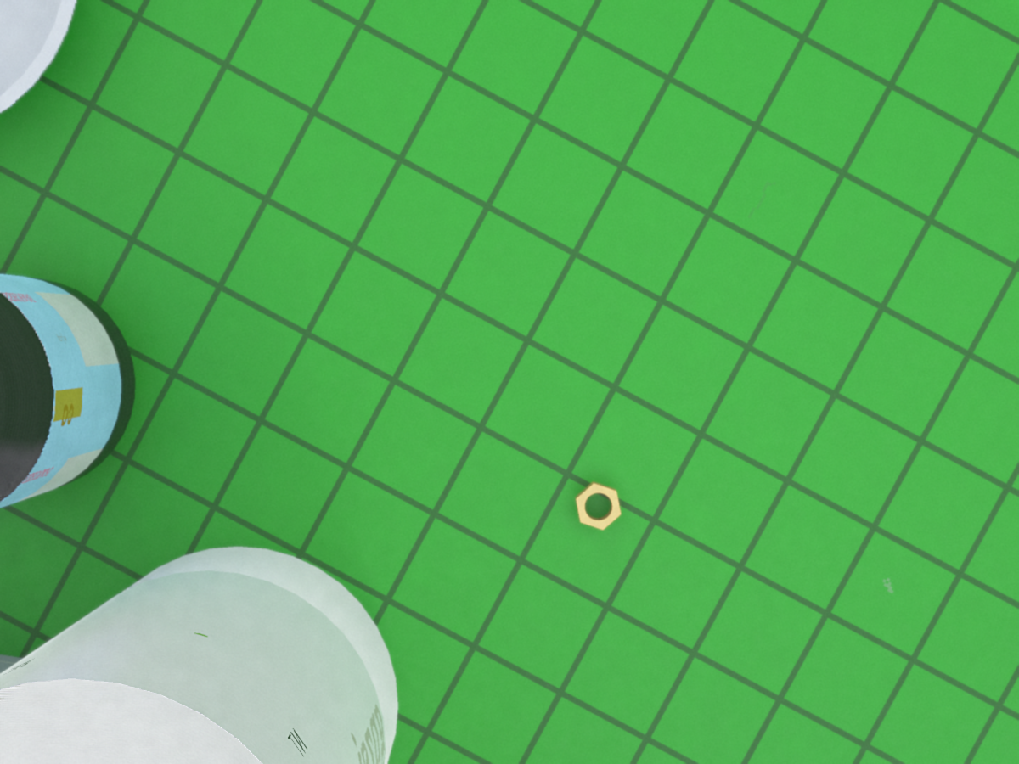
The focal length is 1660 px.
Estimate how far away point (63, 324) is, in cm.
34.6
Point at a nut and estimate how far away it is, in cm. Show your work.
Pixel: (604, 519)
Endpoints: (593, 481), (602, 529)
Size in the image = sqrt((602 - 593)^2 + (529 - 481)^2) = 49 px
Actual size: about 1.1 cm
Distance = focal length * actual size / size in the image = 1660 * 1.1 / 49 = 37.3 cm
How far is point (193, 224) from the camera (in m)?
0.393
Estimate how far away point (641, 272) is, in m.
0.393
